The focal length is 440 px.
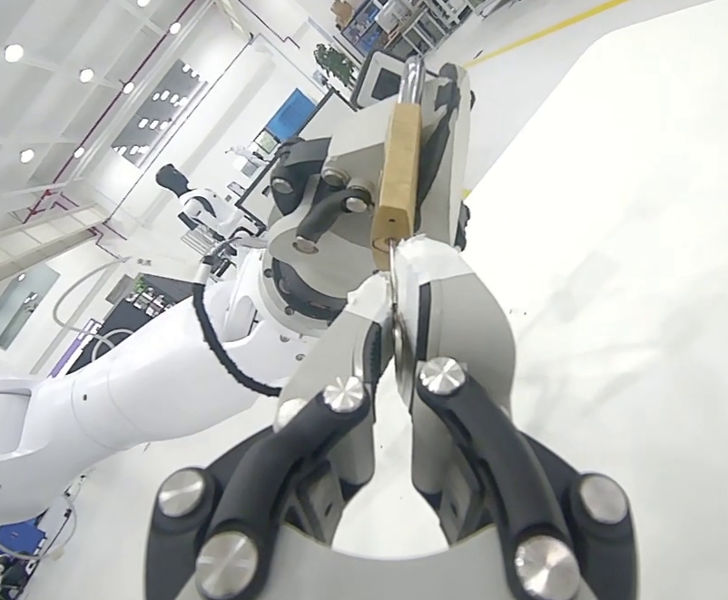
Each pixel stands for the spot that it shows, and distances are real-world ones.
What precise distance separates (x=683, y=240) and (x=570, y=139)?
211mm

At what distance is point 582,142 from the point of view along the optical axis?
415 mm

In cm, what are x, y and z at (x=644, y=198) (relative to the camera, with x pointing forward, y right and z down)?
(31.2, 21.2, -7.6)

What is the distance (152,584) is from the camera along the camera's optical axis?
0.066 meters

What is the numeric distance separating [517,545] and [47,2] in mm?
5177

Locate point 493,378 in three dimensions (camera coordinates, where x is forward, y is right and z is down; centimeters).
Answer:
(9.6, 2.9, 1.7)

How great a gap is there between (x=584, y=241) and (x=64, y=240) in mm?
6080

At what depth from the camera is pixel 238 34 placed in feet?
16.724

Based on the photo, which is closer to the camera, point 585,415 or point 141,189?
point 585,415

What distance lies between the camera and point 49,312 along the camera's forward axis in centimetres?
505.9

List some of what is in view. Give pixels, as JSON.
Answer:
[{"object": "key", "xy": [396, 323]}, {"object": "lock", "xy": [400, 165]}]

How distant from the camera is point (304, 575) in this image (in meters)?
0.065

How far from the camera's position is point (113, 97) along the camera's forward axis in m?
4.986

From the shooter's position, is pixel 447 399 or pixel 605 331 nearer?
pixel 447 399

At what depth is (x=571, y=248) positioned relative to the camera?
0.347 metres

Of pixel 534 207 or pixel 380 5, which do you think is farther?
pixel 380 5

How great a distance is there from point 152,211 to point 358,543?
572.9 cm

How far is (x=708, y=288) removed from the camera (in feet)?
0.781
